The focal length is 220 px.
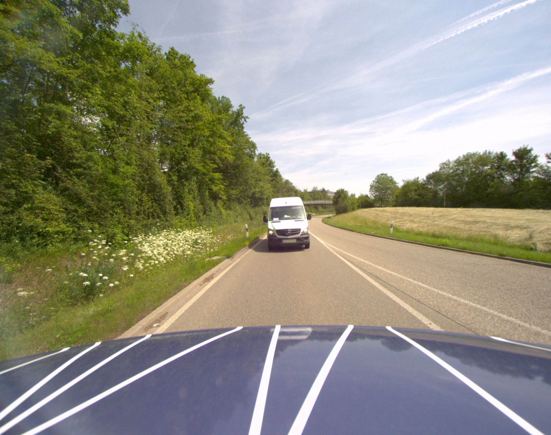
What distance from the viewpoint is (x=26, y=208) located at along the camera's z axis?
220 inches

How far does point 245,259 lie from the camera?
880cm

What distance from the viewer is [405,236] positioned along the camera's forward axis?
12.8 meters

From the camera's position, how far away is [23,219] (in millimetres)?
5523

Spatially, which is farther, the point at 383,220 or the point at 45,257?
the point at 383,220

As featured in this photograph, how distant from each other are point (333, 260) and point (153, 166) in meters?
9.10

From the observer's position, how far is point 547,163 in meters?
32.5

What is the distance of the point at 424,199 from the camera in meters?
59.3

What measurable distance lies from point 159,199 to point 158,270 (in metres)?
5.14

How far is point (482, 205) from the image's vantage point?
40.2 m

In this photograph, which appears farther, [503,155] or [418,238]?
[503,155]

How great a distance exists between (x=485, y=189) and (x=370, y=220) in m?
33.7

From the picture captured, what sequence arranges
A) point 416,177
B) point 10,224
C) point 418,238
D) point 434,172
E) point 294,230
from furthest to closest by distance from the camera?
point 416,177, point 434,172, point 418,238, point 294,230, point 10,224

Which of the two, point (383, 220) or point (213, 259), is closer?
point (213, 259)

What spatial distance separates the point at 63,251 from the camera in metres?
6.28

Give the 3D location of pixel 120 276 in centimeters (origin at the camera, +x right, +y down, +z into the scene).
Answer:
(-362, 138, 507)

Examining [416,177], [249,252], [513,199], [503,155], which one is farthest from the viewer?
[416,177]

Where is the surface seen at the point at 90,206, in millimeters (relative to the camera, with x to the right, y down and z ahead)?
(-6147, -376, 7244)

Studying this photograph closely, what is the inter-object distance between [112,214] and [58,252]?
2271mm

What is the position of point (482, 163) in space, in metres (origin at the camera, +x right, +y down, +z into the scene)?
(40.14, -10.38, 41.10)

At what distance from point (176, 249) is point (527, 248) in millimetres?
14283

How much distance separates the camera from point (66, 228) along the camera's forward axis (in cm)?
656

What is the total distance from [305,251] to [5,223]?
375 inches
